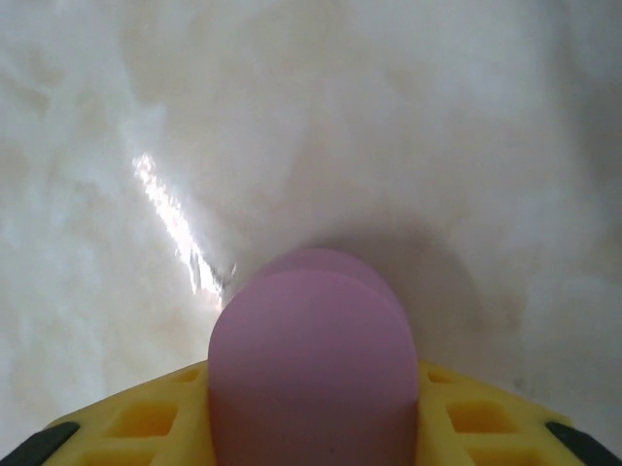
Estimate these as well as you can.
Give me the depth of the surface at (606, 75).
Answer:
about 80 mm
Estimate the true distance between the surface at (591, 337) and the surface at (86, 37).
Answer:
about 143 mm
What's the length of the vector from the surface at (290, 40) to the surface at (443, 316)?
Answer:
about 76 mm
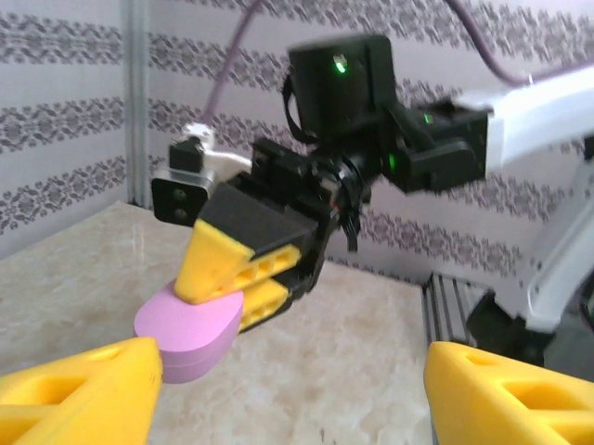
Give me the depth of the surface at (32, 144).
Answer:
about 622 mm
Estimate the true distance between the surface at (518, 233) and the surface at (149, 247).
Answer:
about 726 mm
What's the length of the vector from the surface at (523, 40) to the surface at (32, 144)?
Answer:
about 851 mm
